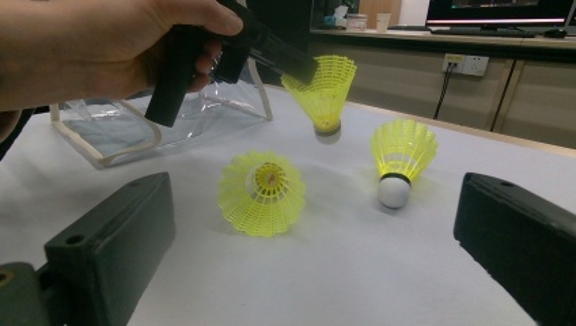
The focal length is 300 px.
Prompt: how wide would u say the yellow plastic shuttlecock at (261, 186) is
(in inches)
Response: That'd be about 2.6 in.

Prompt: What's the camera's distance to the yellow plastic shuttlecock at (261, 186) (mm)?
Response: I'd say 257 mm.

